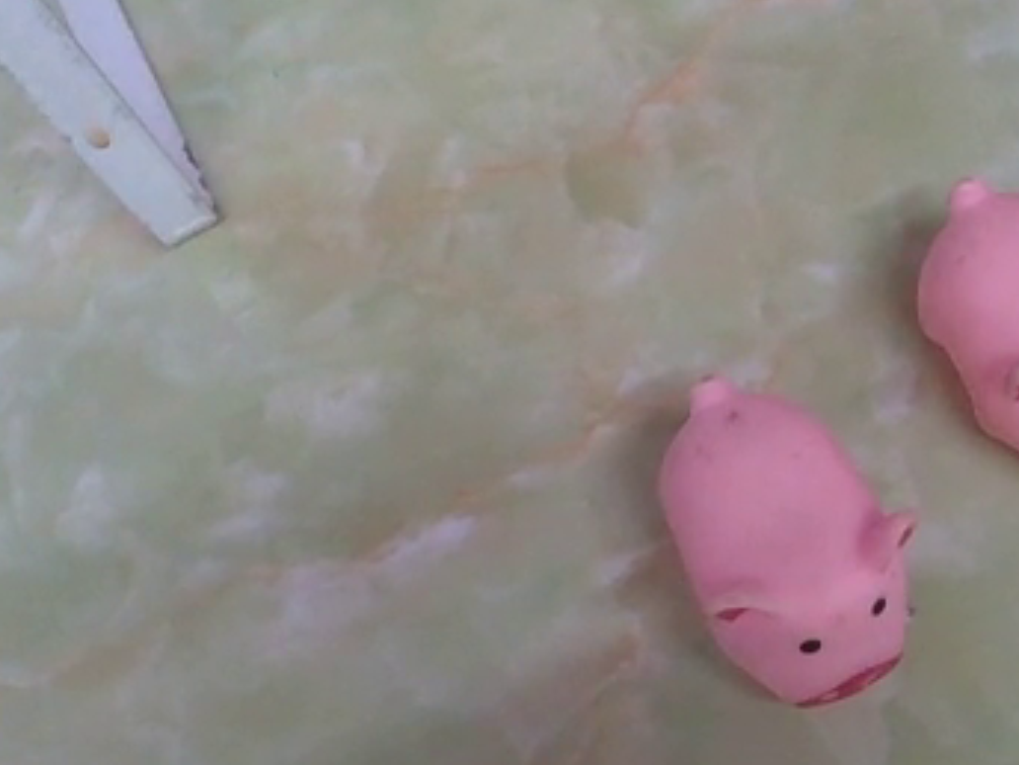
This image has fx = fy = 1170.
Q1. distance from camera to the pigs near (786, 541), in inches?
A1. Close to 6.5 in.

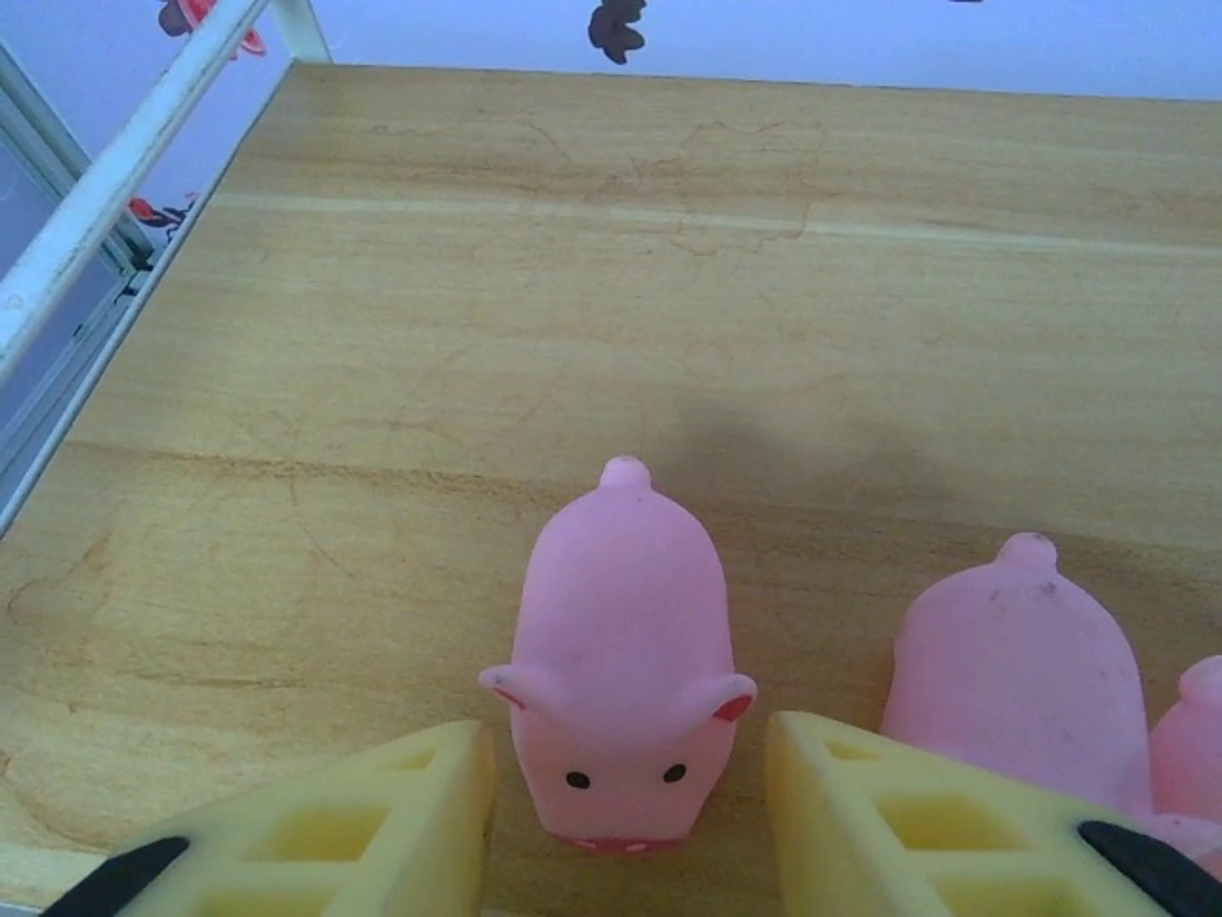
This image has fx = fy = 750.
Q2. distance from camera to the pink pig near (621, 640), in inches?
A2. Close to 3.5 in.

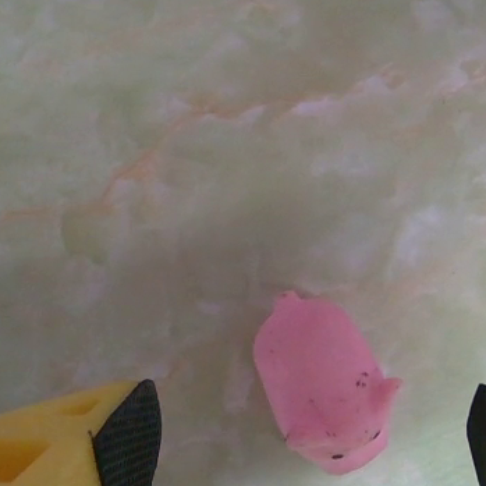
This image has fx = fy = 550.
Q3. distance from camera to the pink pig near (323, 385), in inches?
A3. Close to 5.4 in.

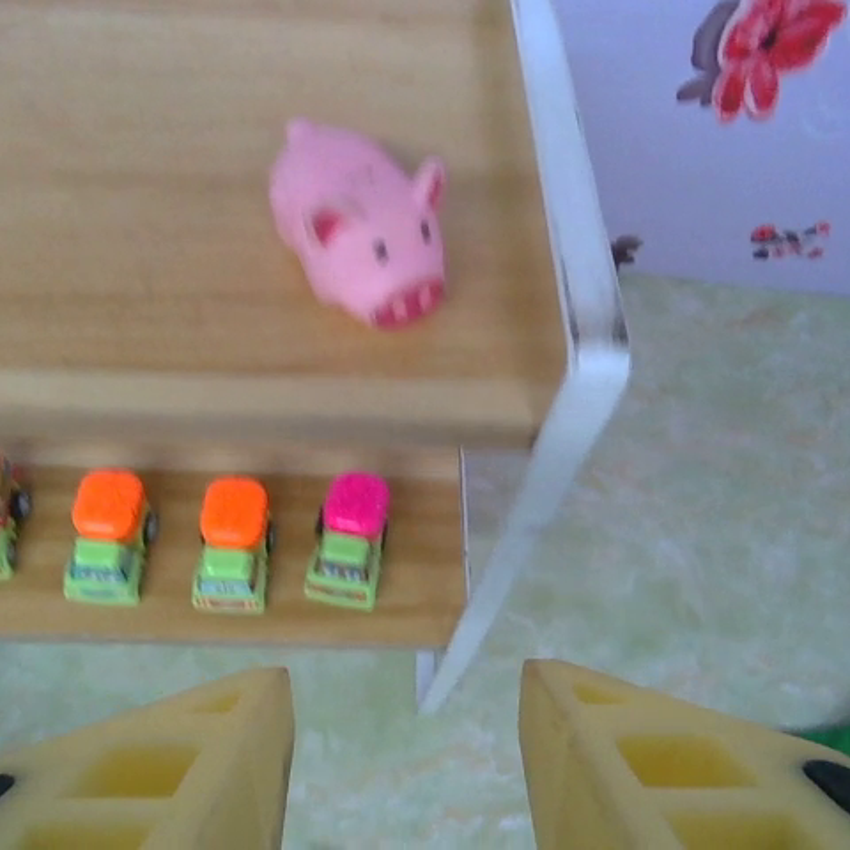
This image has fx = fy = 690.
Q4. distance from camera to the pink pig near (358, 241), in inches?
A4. Close to 5.5 in.

